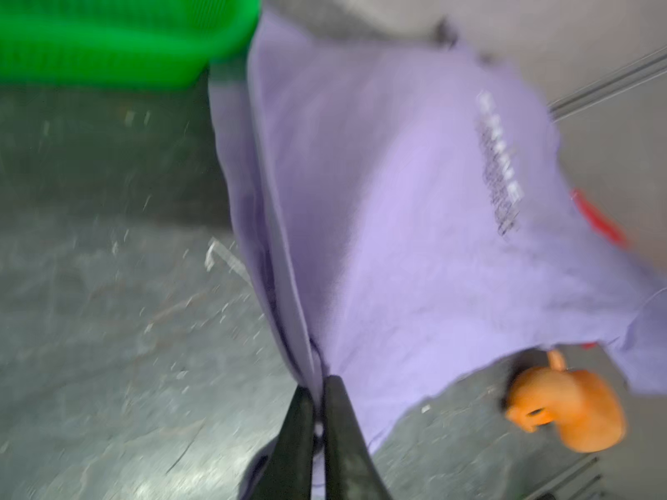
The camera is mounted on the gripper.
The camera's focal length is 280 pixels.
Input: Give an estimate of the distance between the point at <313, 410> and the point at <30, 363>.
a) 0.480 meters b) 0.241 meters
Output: b
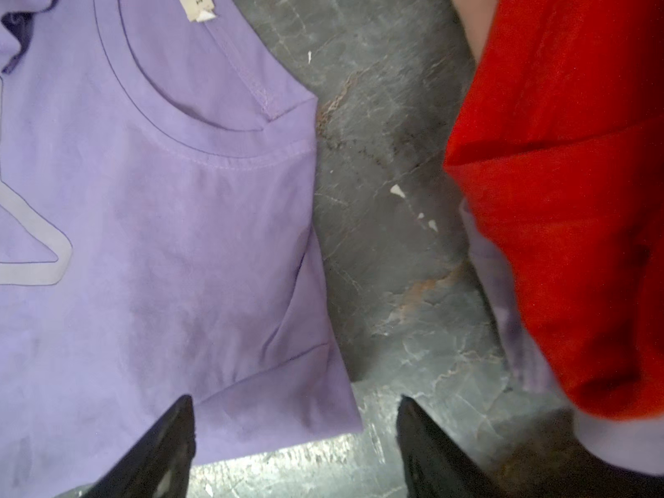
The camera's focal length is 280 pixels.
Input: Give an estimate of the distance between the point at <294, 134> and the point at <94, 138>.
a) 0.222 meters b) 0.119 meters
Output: b
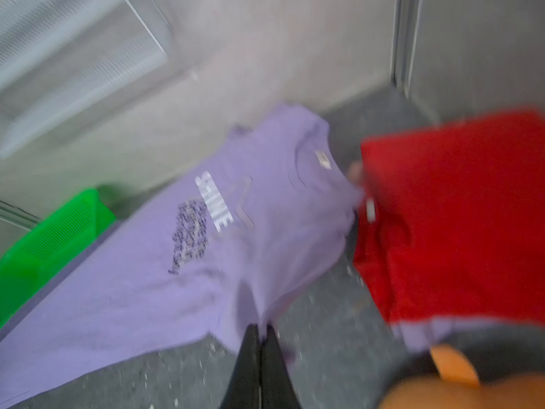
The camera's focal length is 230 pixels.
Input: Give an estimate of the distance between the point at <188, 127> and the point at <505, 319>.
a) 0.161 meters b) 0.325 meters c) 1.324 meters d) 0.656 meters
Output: d
